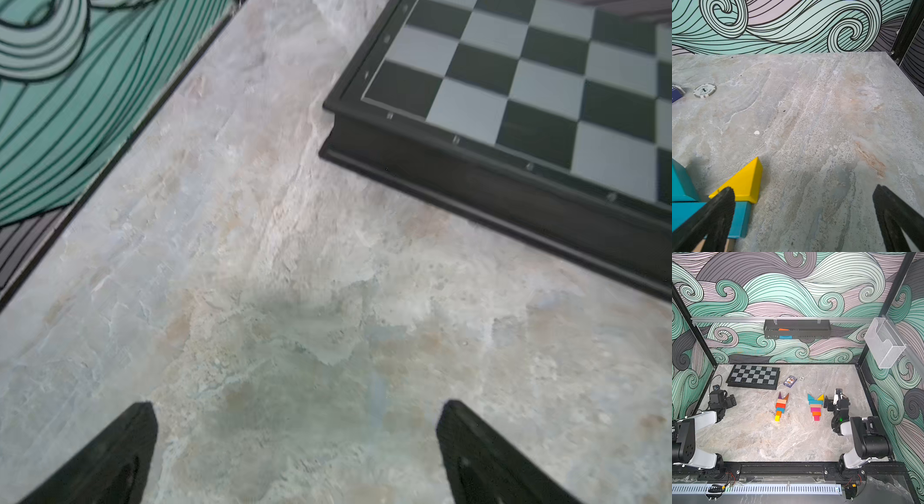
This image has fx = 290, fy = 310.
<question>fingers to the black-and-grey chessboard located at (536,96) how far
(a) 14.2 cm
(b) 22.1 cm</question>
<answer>(b)</answer>
